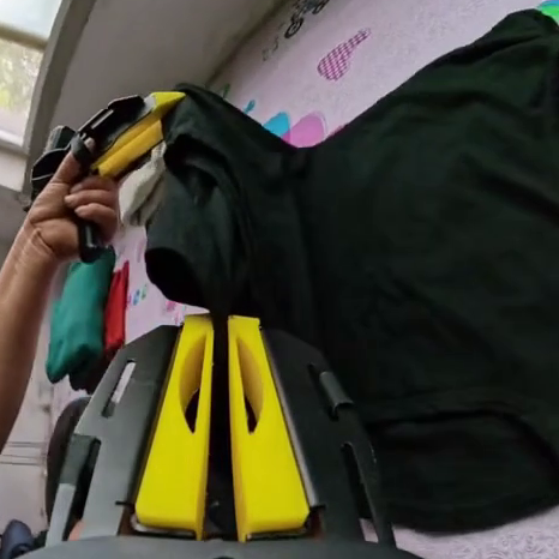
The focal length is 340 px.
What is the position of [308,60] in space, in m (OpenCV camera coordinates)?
(0.068, -0.411, 0.569)

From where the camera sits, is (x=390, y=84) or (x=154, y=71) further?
(x=154, y=71)

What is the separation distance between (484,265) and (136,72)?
1131mm

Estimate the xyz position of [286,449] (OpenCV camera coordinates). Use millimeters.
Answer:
(2, 37, 69)

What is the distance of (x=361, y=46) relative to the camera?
0.463 meters

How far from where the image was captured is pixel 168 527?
50mm

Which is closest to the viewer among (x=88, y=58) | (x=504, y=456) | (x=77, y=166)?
(x=504, y=456)

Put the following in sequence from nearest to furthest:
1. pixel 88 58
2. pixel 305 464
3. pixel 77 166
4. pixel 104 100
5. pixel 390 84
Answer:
pixel 305 464 → pixel 77 166 → pixel 390 84 → pixel 88 58 → pixel 104 100

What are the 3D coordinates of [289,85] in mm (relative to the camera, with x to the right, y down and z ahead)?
(30, -369, 594)

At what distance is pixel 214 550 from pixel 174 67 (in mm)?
1193

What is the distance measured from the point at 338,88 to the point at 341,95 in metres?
0.022

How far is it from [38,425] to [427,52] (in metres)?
2.234

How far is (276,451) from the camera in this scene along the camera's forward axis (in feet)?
0.222

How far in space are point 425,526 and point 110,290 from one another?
1.036 m

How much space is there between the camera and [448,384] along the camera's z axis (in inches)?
8.87

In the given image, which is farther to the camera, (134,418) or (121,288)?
(121,288)

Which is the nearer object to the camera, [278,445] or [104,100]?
[278,445]

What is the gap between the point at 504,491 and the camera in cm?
17.3

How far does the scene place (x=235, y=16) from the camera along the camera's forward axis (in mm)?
805

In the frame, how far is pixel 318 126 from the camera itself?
485 millimetres

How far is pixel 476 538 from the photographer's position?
174 millimetres

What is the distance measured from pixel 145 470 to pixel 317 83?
60.3 centimetres

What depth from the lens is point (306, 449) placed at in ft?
0.226
